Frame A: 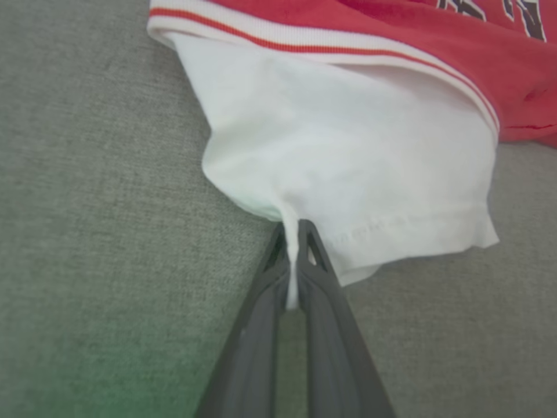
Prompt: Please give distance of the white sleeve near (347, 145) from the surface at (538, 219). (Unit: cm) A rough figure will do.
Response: ~13 cm

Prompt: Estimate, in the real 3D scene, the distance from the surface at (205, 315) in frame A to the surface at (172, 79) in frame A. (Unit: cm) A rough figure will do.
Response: I get 9 cm.

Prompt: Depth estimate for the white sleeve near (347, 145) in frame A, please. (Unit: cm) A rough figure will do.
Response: Estimated at 11 cm.

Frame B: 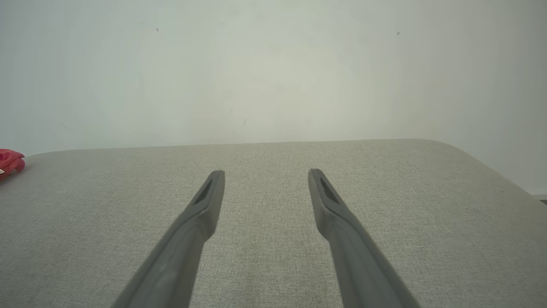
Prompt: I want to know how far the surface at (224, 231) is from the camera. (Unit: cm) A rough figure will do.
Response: Depth: 23 cm.

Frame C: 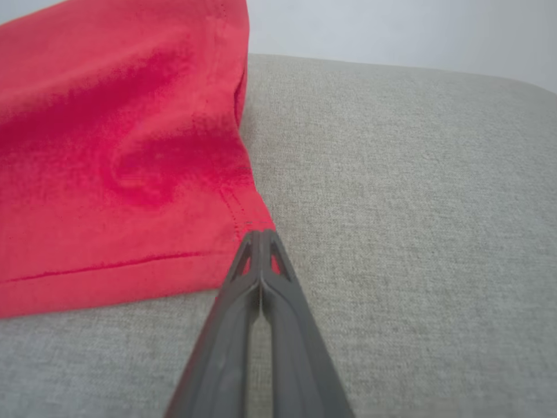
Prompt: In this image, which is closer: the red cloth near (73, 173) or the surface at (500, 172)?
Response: The red cloth near (73, 173).

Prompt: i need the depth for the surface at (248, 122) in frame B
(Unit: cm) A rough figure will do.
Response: Depth: 59 cm.

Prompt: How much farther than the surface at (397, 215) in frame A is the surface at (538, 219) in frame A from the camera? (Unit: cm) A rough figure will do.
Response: About 4 cm further away.

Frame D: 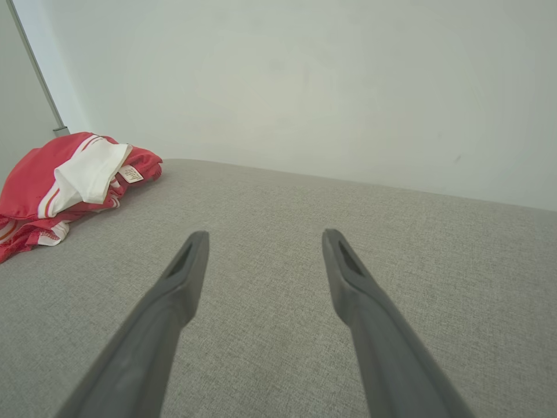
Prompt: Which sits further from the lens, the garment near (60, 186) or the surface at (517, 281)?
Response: Farther: the garment near (60, 186)

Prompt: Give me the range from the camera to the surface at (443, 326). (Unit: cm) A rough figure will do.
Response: Close to 18 cm.

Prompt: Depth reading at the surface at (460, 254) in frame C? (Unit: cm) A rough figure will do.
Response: Looks like 13 cm.

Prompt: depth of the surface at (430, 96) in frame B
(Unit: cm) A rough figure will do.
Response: It's 53 cm away.

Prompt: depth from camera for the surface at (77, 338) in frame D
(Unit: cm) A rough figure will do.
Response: Roughly 21 cm from the viewpoint.

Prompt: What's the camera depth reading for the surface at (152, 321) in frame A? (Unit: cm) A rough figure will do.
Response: 8 cm from the camera.

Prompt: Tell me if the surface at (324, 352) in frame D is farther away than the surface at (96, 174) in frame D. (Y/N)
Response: N

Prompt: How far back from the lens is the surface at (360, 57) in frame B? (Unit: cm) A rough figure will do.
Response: About 50 cm from the camera.

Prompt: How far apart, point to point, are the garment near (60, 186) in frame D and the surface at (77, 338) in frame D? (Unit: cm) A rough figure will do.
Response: It comes to 22 cm.

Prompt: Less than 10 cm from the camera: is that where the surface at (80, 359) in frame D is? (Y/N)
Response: N

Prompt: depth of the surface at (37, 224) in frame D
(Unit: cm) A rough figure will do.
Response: Its depth is about 32 cm.

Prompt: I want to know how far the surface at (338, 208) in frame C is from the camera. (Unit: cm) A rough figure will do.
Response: Close to 14 cm.

